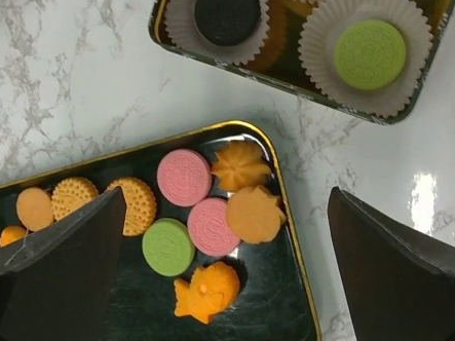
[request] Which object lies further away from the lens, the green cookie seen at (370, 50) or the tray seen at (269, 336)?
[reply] The tray.
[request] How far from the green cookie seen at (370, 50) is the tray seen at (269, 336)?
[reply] 217 millimeters.
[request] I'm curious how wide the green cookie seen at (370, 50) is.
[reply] 43 millimeters.
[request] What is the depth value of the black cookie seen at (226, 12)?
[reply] 280 millimeters.
